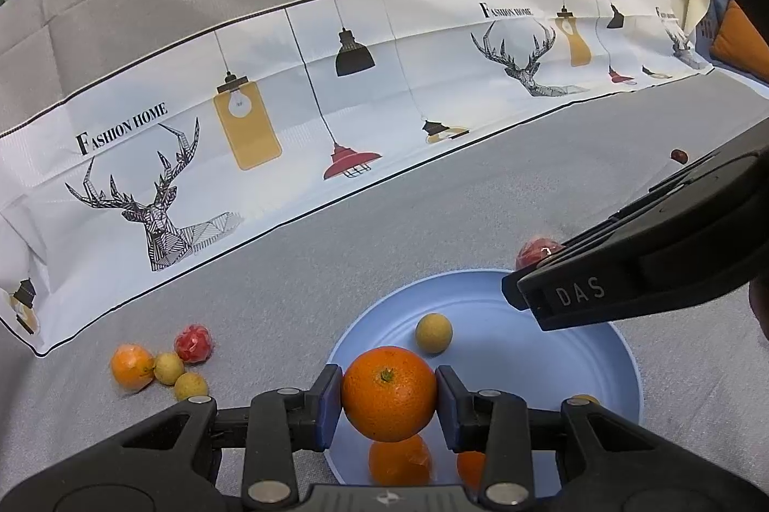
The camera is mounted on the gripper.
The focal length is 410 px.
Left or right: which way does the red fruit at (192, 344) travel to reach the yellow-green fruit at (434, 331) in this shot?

right

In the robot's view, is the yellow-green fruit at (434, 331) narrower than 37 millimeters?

yes

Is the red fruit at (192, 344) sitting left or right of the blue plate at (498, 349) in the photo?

left

